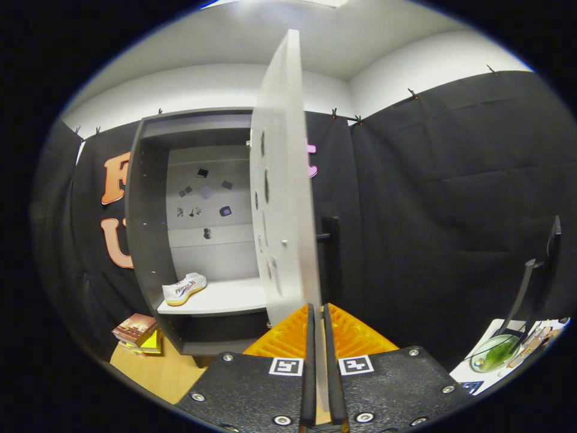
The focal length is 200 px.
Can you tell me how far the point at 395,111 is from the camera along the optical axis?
80.7cm

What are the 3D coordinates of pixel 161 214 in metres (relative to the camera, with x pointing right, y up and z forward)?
(-0.465, 0.014, 0.613)

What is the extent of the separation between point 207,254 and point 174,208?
0.239 metres

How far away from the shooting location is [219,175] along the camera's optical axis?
744mm

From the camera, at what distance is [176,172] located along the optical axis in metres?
0.693

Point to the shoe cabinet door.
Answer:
(282, 198)

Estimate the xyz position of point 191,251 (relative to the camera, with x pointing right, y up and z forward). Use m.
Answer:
(-0.377, -0.147, 0.682)

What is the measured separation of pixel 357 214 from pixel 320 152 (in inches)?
16.52

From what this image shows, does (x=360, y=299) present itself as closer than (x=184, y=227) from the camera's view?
No

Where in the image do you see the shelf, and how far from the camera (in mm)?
(222, 299), 504 mm

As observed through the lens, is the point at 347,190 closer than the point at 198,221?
No

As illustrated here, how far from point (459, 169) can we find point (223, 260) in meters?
1.023

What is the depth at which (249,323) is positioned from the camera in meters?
0.624

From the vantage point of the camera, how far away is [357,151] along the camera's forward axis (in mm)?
1024

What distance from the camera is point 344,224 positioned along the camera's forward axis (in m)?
0.957

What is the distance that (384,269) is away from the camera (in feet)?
2.994

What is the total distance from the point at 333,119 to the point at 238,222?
0.839 metres

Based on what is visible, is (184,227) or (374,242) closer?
(184,227)

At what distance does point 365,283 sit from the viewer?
3.286 ft
